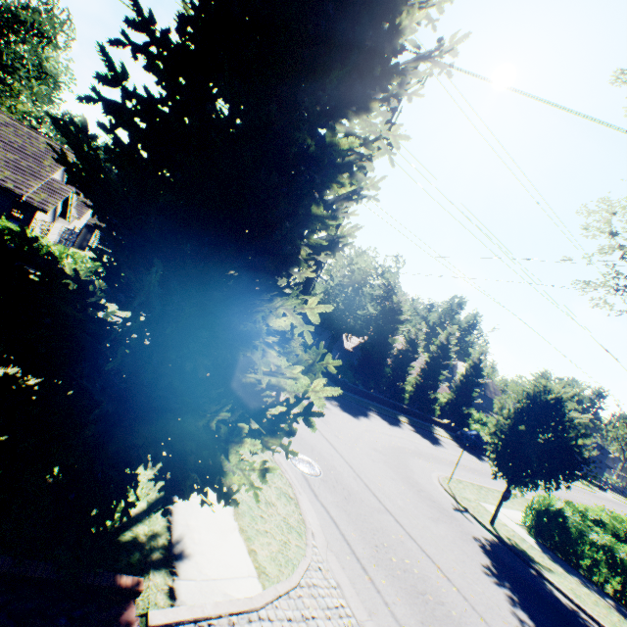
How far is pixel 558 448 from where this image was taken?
11367 mm

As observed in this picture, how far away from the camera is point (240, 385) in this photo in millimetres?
4352

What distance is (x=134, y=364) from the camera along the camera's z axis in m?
3.26

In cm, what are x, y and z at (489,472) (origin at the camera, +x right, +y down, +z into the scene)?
(1301, 1177, 2319)

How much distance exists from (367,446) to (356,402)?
987cm

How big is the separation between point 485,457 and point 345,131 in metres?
33.9

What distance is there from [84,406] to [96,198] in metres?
2.30

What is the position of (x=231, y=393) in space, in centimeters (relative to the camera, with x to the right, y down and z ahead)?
(-110, 108, 423)

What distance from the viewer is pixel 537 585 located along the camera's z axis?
9.50m

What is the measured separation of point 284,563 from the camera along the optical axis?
18.1 feet

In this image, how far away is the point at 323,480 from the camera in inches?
375

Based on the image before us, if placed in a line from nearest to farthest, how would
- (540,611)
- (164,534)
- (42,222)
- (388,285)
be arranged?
(164,534)
(540,611)
(42,222)
(388,285)

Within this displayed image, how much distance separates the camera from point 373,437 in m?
17.2

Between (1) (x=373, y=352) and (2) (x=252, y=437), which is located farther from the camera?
(1) (x=373, y=352)

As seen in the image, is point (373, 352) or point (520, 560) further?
point (373, 352)

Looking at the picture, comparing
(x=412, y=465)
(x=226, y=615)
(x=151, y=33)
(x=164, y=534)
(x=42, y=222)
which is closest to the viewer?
(x=151, y=33)

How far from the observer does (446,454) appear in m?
22.3

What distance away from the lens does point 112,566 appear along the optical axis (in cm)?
413

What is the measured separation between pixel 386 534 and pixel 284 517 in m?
3.24

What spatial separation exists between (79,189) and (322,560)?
7378 millimetres

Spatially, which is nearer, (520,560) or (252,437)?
(252,437)

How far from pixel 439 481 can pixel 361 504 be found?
753cm

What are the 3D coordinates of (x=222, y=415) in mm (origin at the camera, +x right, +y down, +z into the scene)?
(-867, 979, 2998)
